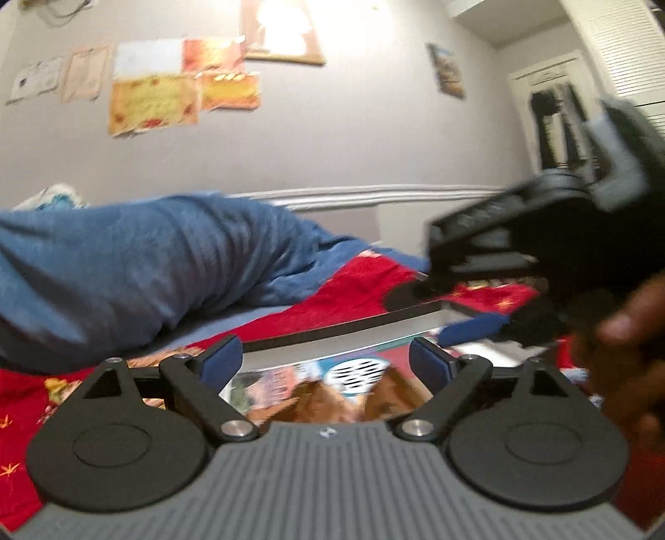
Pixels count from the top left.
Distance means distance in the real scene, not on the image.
Measure the point at (104, 175) to the point at (316, 392), straight line. Tell me briefly. -> Straight line: 1155 millimeters.
Estimate the distance that separates the point at (402, 27) and the point at (65, 219). Answer in a sentence. -> I'd say 2229 millimeters.
Which is farther away in this picture, the point at (65, 219) or the point at (212, 141)? Answer in a sentence. -> It's the point at (212, 141).
Figure out whether the point at (104, 175) or the point at (411, 298) is nearer the camera. Tell me briefly. -> Looks like the point at (411, 298).
what is distance of the point at (316, 392) to the camera
Tell me briefly. -> 231 millimeters from the camera.
